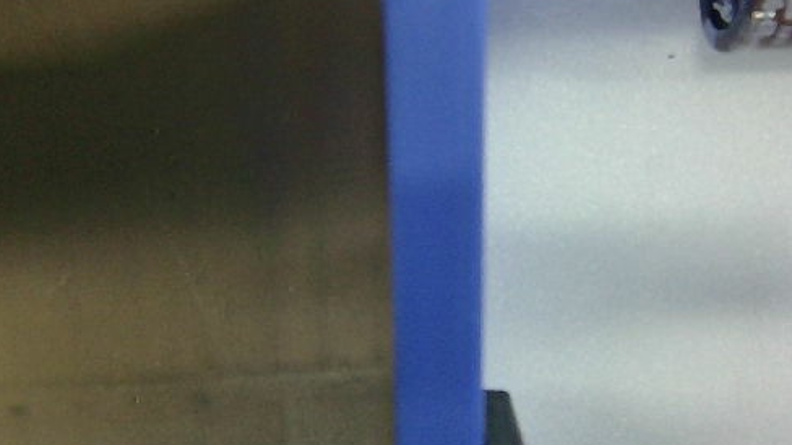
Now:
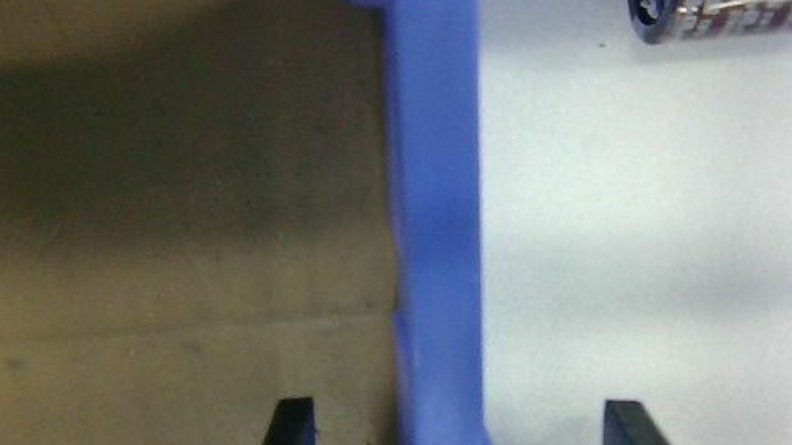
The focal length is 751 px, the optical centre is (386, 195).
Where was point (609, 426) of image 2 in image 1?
on the gripper
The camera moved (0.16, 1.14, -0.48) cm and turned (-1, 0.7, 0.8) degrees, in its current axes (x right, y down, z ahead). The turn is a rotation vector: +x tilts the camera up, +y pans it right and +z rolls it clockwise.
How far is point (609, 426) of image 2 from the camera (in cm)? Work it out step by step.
Match in image 1: it moves with the camera, so can't triangulate
Estimated depth ≈ 14.3 cm
